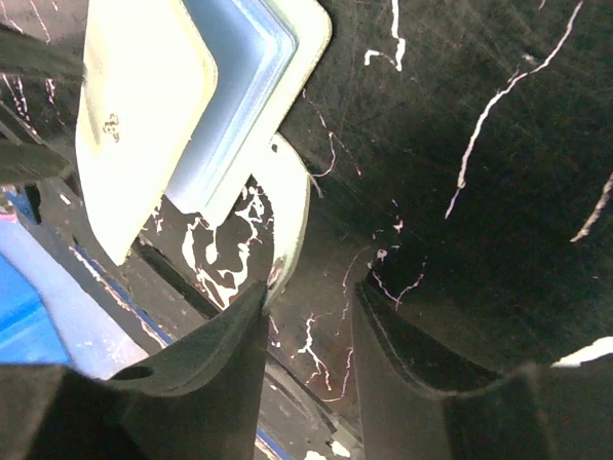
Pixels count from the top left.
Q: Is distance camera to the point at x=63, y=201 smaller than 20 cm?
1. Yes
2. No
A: 2
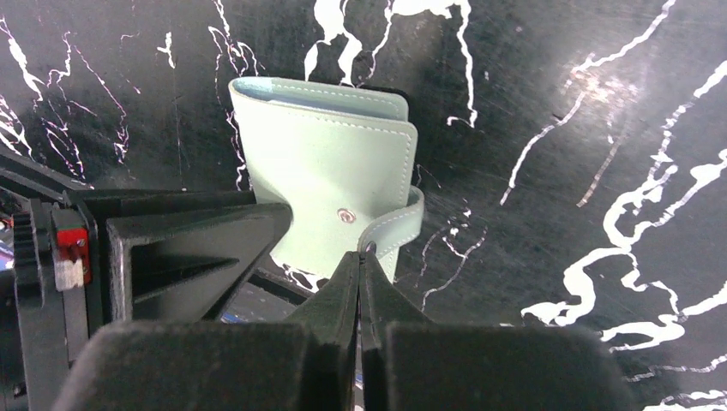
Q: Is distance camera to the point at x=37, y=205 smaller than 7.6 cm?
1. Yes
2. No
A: 2
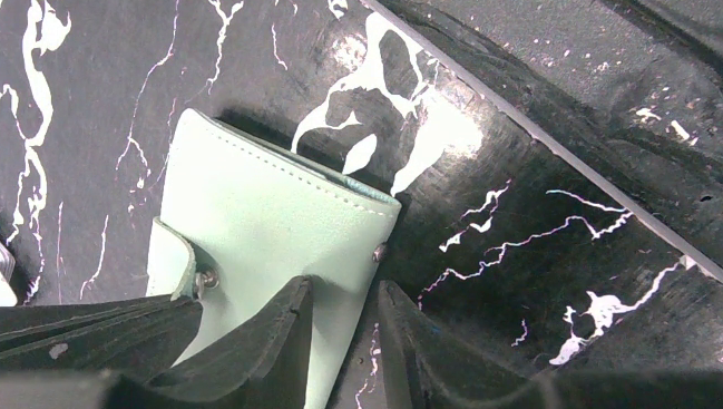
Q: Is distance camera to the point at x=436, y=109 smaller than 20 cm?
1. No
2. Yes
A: 2
